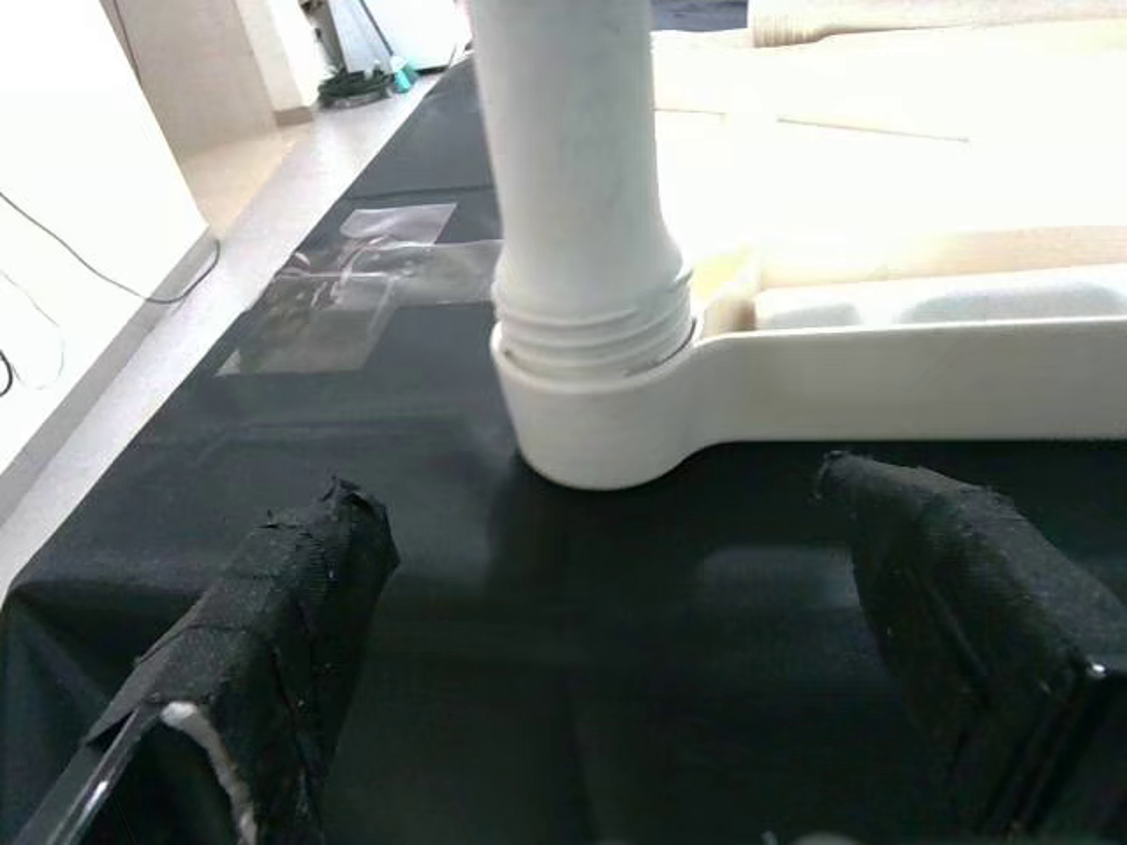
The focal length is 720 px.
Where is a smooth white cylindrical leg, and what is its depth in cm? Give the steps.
Location: (592, 280)
Edge pixels: (498, 193), (656, 180)
Size in the image = sqrt((656 - 498)^2 + (193 - 180)^2) = 159 px
Physical size ≈ 3.8 cm
Depth = focal length * physical size / size in the image = 720 * 3.8 / 159 = 17.2 cm
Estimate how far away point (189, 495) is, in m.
0.230
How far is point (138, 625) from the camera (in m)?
0.202
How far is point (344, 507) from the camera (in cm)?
8.9
